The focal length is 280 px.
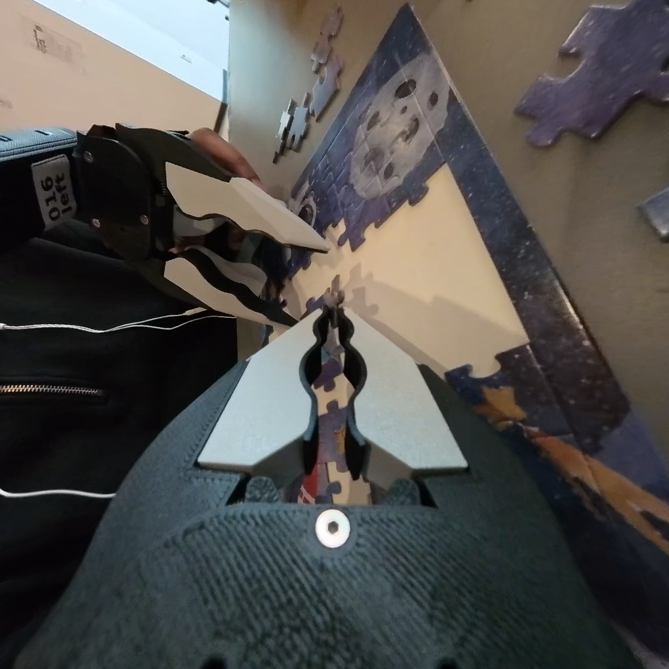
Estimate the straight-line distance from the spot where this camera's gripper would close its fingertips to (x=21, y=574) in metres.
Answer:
0.327

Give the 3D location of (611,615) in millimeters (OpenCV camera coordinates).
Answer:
(69, 70, 70)

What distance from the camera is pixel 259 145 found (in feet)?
1.004

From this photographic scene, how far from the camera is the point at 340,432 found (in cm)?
16.1

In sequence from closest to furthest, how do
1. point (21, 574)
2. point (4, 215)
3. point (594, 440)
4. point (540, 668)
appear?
point (540, 668) → point (594, 440) → point (4, 215) → point (21, 574)

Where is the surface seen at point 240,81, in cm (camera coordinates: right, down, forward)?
(-12.8, -34.4, 38.2)

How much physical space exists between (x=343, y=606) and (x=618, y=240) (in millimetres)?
103

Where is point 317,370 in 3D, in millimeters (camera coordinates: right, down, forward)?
(-7, 14, 106)

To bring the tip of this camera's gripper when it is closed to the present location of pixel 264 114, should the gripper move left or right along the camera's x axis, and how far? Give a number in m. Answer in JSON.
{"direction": "left", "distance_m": 0.074}

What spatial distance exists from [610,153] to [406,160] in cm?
7.8

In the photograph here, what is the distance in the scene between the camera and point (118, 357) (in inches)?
11.77

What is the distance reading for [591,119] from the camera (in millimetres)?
79

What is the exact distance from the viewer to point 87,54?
271.8 cm

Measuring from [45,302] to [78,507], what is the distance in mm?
206

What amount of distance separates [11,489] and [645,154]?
1.337 ft

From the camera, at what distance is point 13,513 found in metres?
0.219

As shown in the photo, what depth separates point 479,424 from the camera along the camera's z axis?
7.4cm

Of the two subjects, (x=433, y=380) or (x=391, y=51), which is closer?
(x=433, y=380)

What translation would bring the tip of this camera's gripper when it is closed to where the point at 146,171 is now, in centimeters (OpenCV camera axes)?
(-10.9, -8.0, 0.9)

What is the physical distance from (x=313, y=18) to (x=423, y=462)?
1.055 feet

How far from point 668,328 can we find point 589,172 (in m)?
0.047

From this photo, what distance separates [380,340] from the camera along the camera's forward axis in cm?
10.7

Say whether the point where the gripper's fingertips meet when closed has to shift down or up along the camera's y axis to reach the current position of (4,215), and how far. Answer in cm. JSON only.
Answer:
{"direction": "up", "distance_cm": 4.2}

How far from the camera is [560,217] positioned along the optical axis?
0.084 metres

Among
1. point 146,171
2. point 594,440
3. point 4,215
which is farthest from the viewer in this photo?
point 146,171

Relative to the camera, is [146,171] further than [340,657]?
Yes

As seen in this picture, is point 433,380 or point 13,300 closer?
point 433,380
